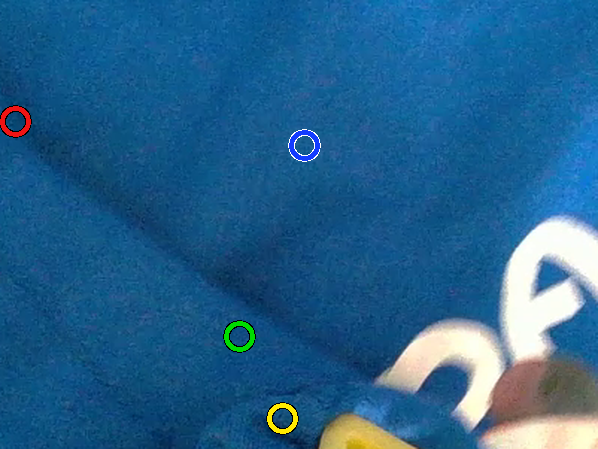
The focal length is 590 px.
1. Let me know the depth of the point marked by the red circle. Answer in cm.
~11.3 cm
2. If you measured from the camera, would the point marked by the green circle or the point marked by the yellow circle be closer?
the point marked by the yellow circle
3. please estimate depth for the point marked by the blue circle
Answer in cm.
~11.5 cm
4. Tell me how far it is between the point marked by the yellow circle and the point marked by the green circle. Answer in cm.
~2.5 cm
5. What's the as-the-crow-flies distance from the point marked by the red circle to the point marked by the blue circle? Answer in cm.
~5.6 cm
